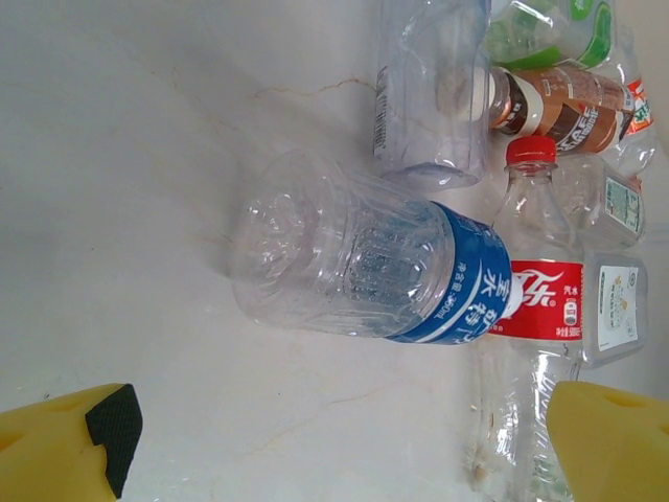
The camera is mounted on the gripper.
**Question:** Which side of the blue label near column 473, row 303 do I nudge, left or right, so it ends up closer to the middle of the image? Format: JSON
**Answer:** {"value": "right"}

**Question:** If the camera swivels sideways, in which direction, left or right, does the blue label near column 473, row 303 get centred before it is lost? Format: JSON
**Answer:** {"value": "right"}

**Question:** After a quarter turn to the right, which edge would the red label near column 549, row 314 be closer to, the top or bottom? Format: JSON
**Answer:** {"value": "bottom"}

